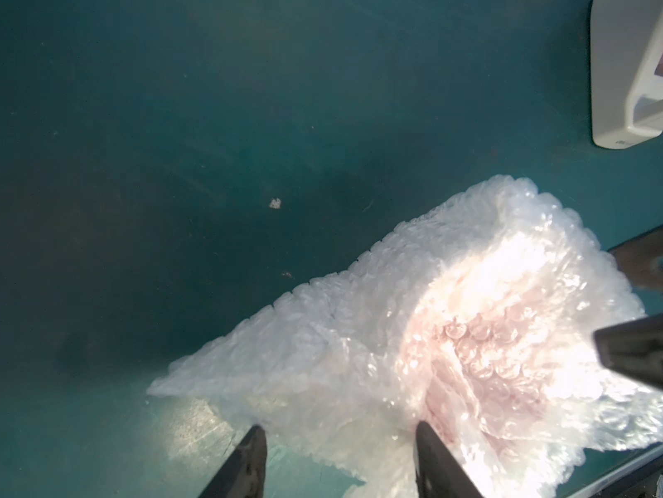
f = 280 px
Measured from the camera, the spot at column 300, row 79 is 161 millimeters away.
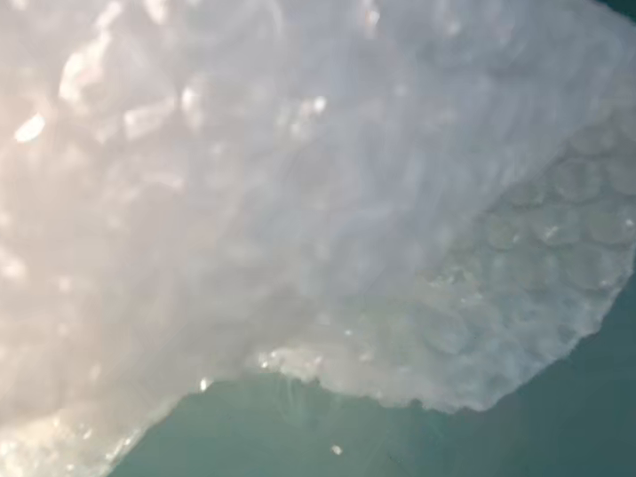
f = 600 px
Measured from the camera, the spot at column 376, row 404 is 206 millimeters away.
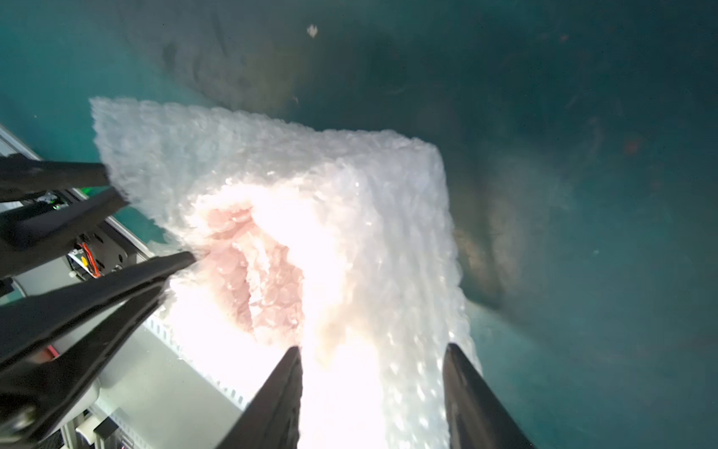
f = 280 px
Measured from the camera, the spot at column 153, row 420 is 483 millimeters away.
